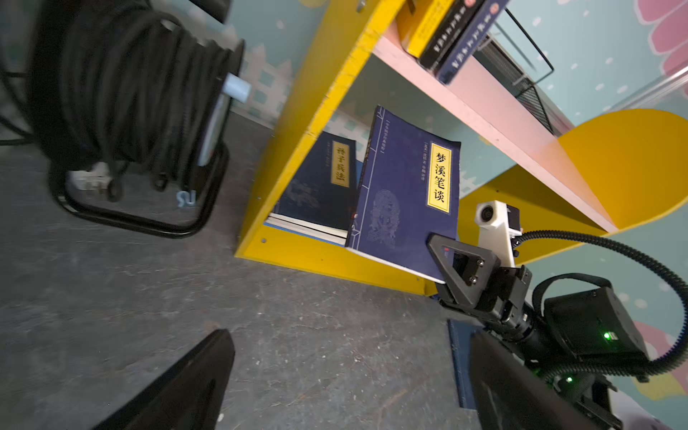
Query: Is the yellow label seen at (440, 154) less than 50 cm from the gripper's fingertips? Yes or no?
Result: Yes.
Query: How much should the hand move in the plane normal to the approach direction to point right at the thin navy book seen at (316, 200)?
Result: Move the gripper 4.4 cm to the left and 5.9 cm down.
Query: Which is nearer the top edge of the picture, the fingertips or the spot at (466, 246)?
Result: The spot at (466, 246) is nearer the top of the picture than the fingertips.
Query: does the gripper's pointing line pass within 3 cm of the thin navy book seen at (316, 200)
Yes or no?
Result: No.
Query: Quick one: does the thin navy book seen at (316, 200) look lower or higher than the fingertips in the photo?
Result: In the photo, the thin navy book seen at (316, 200) appears higher than the fingertips.
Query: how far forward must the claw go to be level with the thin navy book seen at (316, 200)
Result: About 25.1 cm along the axis.
